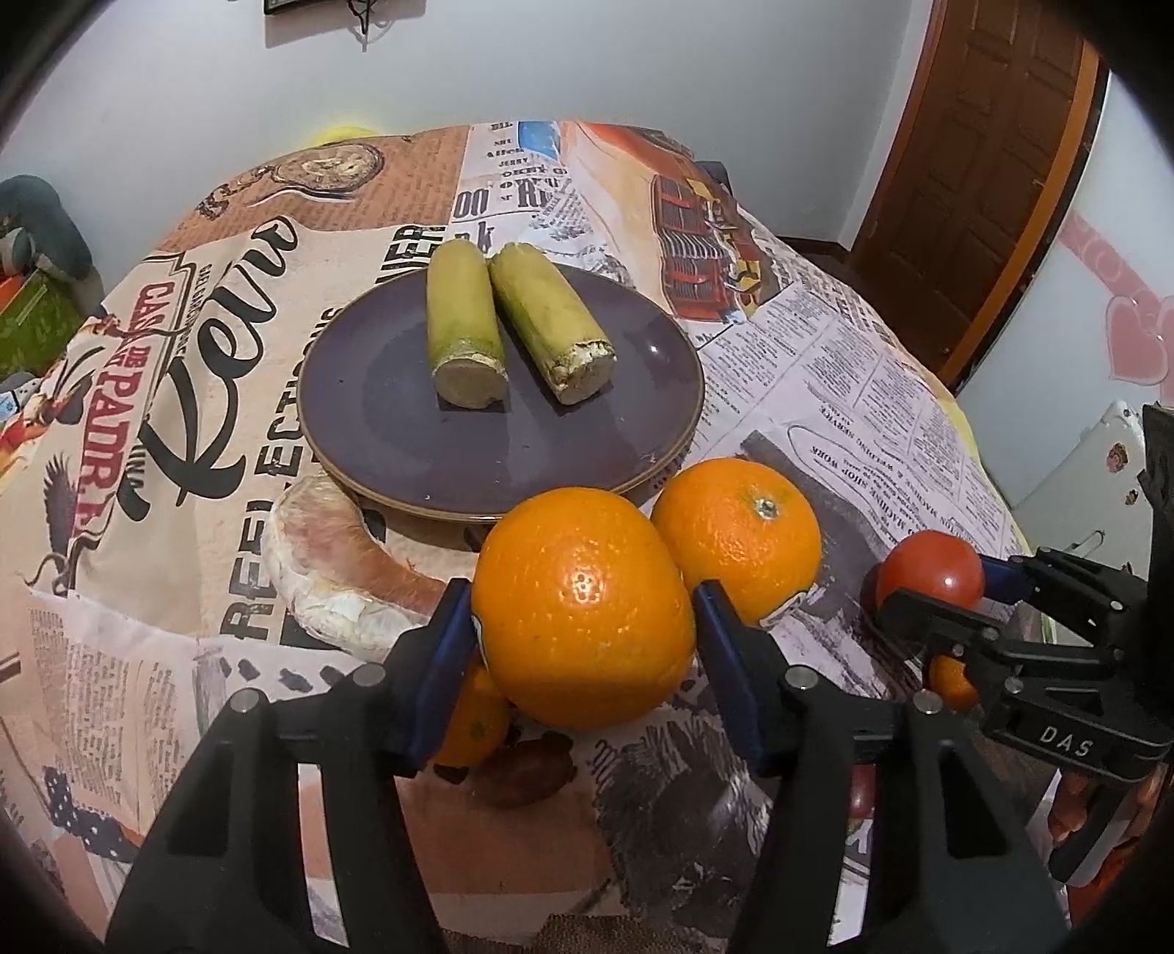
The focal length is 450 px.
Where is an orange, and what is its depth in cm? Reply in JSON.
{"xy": [580, 601], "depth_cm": 9.4}
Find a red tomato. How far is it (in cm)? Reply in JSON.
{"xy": [935, 564], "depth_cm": 13.2}
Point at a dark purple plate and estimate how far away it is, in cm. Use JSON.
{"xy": [376, 425], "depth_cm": 18.0}
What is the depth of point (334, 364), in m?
0.189
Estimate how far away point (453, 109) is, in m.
0.872
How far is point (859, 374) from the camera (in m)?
0.262
